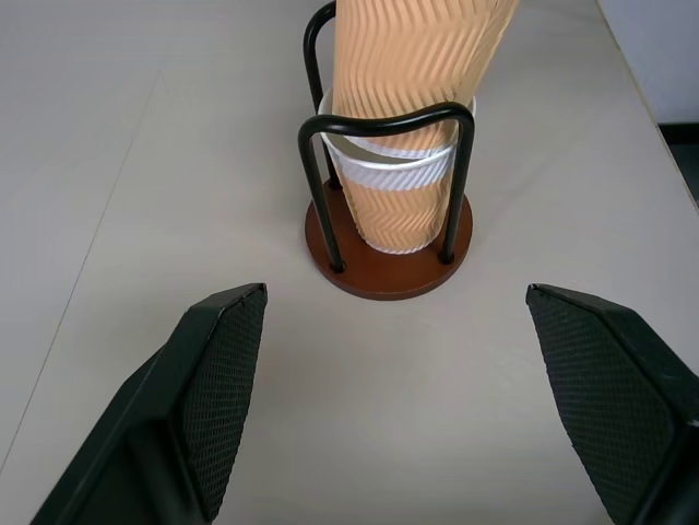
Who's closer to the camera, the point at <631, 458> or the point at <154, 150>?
The point at <631, 458>.

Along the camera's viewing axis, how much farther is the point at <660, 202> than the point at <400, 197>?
6.8 centimetres.

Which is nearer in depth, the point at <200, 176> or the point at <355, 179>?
The point at <355, 179>.

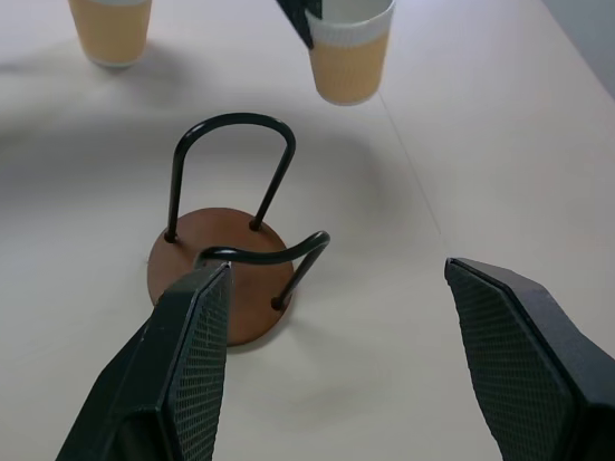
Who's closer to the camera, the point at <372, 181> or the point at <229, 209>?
The point at <229, 209>.

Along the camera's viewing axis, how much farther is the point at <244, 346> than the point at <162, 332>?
22.3 centimetres.

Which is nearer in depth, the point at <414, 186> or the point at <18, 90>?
The point at <18, 90>.

